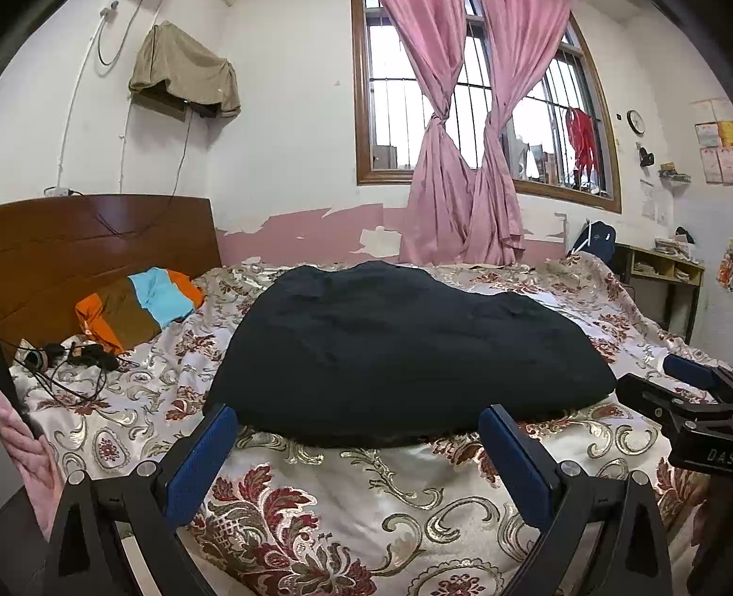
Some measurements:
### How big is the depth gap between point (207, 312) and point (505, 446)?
81.6 cm

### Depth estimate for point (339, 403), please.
27.1 cm

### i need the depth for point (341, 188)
150.8 cm

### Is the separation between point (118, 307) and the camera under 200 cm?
yep

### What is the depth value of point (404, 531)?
19.6 cm

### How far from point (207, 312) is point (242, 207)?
89.5 cm

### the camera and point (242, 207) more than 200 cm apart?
nope

